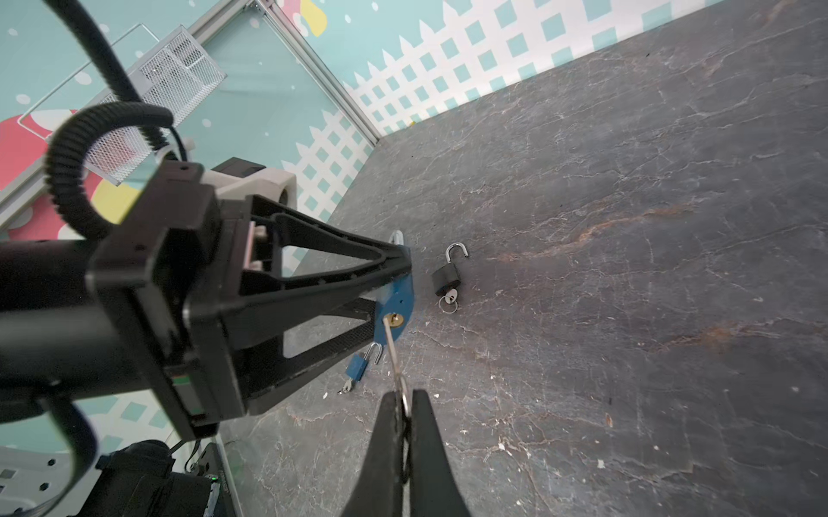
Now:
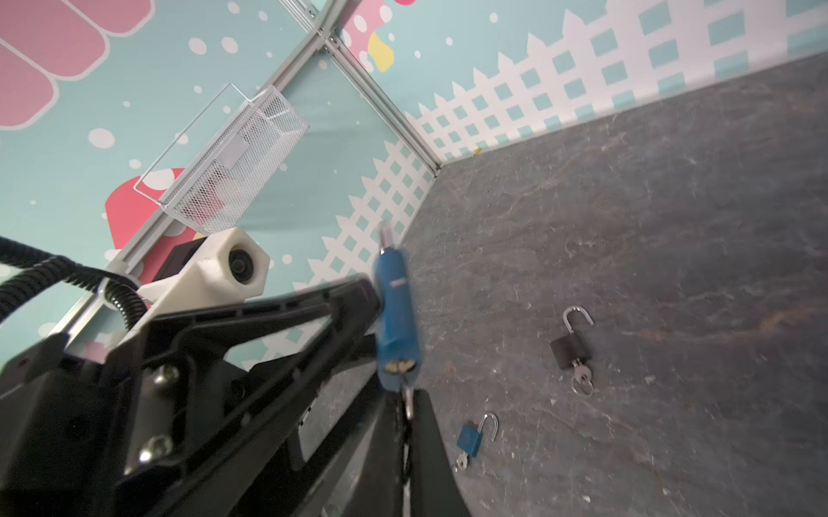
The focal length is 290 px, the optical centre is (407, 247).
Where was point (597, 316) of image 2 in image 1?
[472, 249]
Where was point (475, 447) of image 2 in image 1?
[360, 372]
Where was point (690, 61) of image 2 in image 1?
[574, 35]
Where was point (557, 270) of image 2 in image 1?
[450, 215]
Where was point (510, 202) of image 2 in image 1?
[427, 164]
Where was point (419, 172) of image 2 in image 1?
[359, 145]
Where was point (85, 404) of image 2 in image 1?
on the gripper
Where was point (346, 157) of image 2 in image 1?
[279, 121]
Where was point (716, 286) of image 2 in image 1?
[558, 212]
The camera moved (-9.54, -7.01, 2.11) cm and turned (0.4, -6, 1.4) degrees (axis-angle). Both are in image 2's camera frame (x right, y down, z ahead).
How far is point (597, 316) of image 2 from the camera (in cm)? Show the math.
Same point in image 1: (472, 249)
Lens distortion: small
Corrected for the turn = (472, 249) rotated by (-0.4, 6, -1.4) degrees = (505, 249)
Parallax in x = 505 - 597 = -92 px
Pixels from centre = 505 - 407 = 98 px
Depth = (focal length * move right - pixels from centre * move ahead) / parallax = (290 * (-9.54) - 98 * 2.11) / (-92) = (-2766.6 - 206.78) / (-92) = -2973.38 / (-92) = 32.3 cm
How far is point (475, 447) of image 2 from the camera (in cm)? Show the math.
Same point in image 1: (360, 372)
Lens distortion: small, but non-square pixels can throw off triangulation
Depth by eye ≈ 33.1 cm
